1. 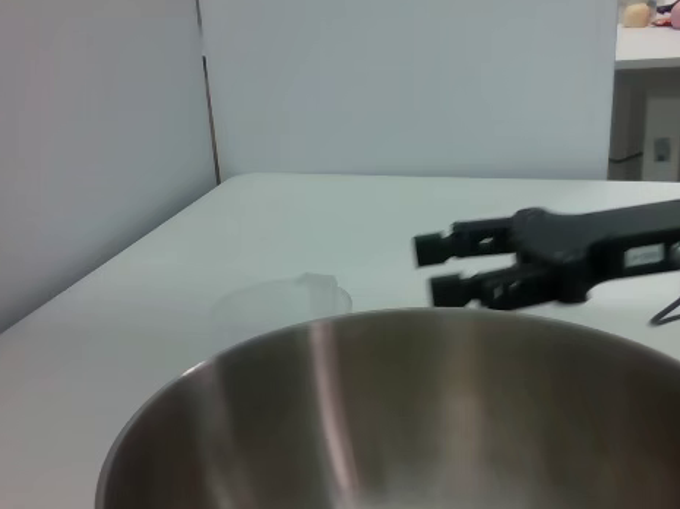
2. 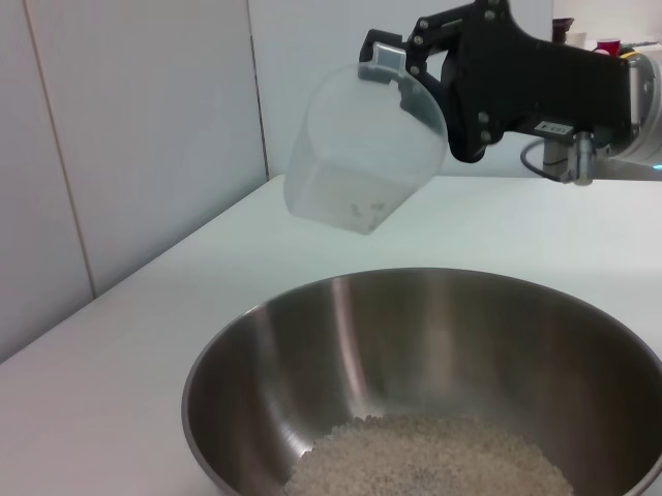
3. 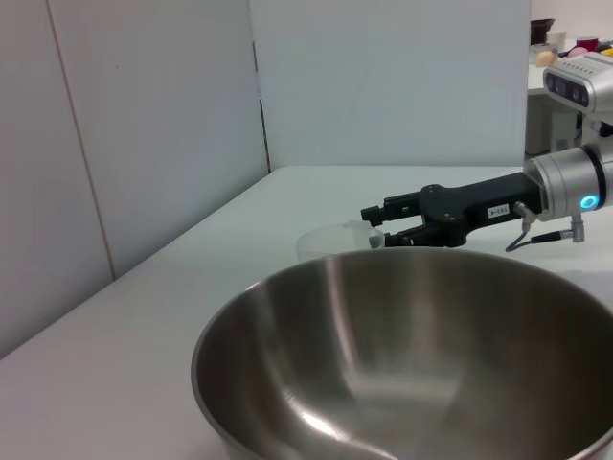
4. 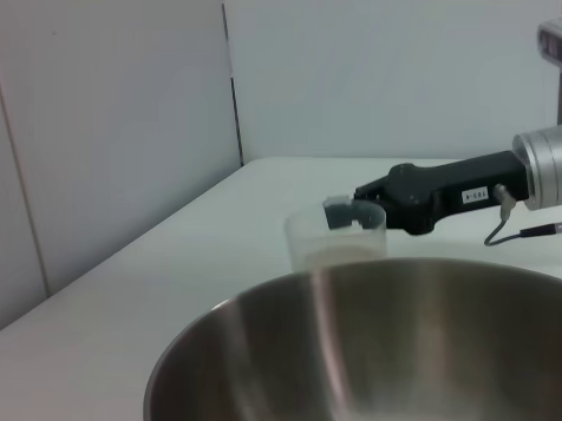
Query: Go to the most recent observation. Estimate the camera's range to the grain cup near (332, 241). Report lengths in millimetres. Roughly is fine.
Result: 491
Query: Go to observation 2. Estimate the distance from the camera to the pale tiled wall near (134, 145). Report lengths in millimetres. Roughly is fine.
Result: 665
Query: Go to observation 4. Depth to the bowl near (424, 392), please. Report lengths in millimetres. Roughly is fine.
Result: 399
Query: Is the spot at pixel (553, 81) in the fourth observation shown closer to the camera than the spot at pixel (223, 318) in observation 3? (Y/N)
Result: N
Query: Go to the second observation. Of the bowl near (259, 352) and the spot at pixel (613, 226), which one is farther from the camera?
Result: spot at pixel (613, 226)
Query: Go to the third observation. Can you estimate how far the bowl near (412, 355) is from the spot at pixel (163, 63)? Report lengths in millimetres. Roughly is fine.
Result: 473
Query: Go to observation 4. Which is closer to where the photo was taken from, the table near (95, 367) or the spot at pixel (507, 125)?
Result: table near (95, 367)
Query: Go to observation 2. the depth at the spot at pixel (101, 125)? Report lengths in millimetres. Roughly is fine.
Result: 617
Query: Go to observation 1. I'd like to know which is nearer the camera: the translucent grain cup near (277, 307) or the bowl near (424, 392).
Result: bowl
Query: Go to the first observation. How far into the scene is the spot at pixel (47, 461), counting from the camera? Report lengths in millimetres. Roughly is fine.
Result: 461
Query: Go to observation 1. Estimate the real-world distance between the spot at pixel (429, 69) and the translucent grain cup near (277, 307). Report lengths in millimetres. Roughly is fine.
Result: 353
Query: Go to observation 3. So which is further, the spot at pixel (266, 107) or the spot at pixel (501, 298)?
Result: spot at pixel (266, 107)
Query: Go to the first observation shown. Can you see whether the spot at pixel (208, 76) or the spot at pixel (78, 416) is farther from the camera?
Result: spot at pixel (208, 76)
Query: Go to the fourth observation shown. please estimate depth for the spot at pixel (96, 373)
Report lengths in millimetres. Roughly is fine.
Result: 490
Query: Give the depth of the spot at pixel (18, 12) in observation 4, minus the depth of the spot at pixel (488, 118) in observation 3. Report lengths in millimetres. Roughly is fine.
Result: -229
